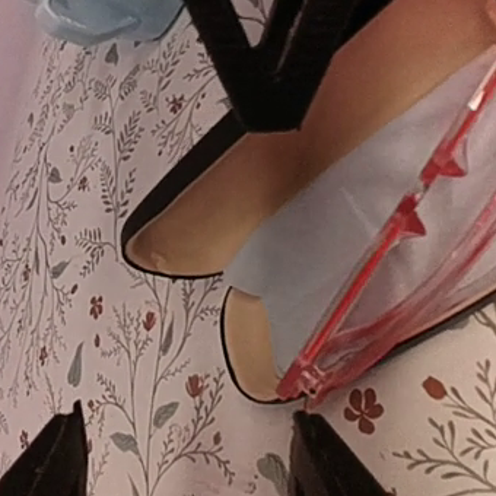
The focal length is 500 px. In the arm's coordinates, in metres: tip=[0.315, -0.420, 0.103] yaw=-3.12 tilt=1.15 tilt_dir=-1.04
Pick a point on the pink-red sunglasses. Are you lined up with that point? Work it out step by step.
Pink-red sunglasses: pixel (406, 223)
Going straight down, the gripper lands at: (395, 417)
Gap right in the picture ~ 0.028 m
Gap up in the picture ~ 0.056 m
Picture right, in the arm's axes = (cos(yaw), sin(yaw)) = (cos(-3.12), sin(-3.12)) = (-1.000, -0.022)
Picture up, in the arm's axes = (-sin(yaw), cos(yaw)) = (0.022, -1.000)
Move = gap right * picture right + gap up * picture up = 0.028 * (-1.000, -0.022) + 0.056 * (0.022, -1.000) = (-0.027, -0.057) m
Goal = tip + move = (0.315, -0.420) + (-0.027, -0.057) = (0.288, -0.477) m
Distance to move = sqrt((-0.027)**2 + (-0.057)**2) = 0.063 m
Lined up (within 0.02 m)? 0.063 >= 0.02, so no
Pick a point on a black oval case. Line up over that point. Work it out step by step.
Black oval case: pixel (204, 194)
Going straight down, the gripper lands at: (395, 417)
Gap right in the picture ~ -0.028 m
Gap up in the picture ~ 0.078 m
Picture right, in the arm's axes = (cos(yaw), sin(yaw)) = (cos(-3.12), sin(-3.12)) = (-1.000, -0.022)
Picture up, in the arm's axes = (-sin(yaw), cos(yaw)) = (0.022, -1.000)
Move = gap right * picture right + gap up * picture up = -0.028 * (-1.000, -0.022) + 0.078 * (0.022, -1.000) = (0.030, -0.077) m
Goal = tip + move = (0.315, -0.420) + (0.030, -0.077) = (0.345, -0.497) m
Distance to move = sqrt(0.030**2 + (-0.077)**2) = 0.083 m
Already lined up (within 0.02 m)? 0.083 >= 0.02, so no
